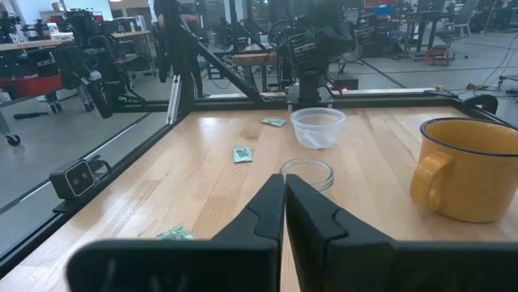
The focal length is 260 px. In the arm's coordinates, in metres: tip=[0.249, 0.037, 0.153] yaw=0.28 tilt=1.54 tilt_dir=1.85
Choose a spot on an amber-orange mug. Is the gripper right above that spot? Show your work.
Amber-orange mug: at (464, 181)
Going straight down, the gripper lands: below the image
Offset right in the image ≈ 0.204 m
Offset up in the image ≈ 0.148 m
Image right, in the arm's axes = (cos(yaw), sin(yaw)) = (cos(0.28), sin(0.28)) = (0.961, 0.276)
Image up, in the arm's axes = (-sin(yaw), cos(yaw)) = (-0.276, 0.961)
Move = offset right · image right + offset up · image up = 0.204 · (0.961, 0.276) + 0.148 · (-0.276, 0.961) = (0.155, 0.199) m
Goal = tip + move = (0.249, 0.037) + (0.155, 0.199) = (0.404, 0.236) m
Distance to move = √(0.155² + 0.199²) = 0.252 m
Lined up (within 0.02 m)? 0.252 ≥ 0.02, so no
